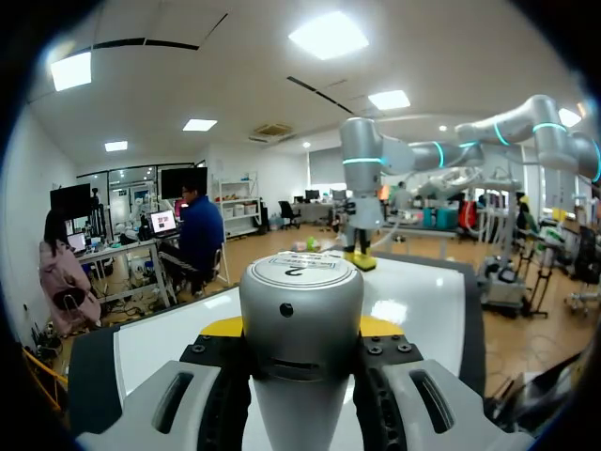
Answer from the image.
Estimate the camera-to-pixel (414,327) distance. Roughly 33 centimetres.
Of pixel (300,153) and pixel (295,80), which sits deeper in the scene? Pixel (300,153) is farther.
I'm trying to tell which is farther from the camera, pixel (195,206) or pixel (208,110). Pixel (208,110) is further.
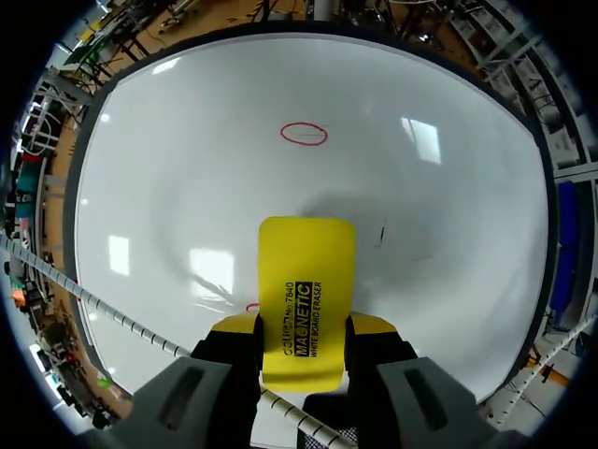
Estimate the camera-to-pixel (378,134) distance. Roughly 15 centimetres.
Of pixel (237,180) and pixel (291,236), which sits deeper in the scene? Pixel (237,180) is farther.
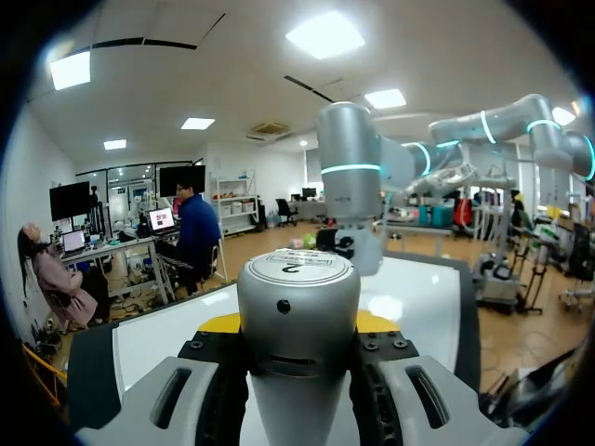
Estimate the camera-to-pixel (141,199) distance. Roughly 218 centimetres.
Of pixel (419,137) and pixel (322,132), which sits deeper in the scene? Pixel (419,137) is farther.
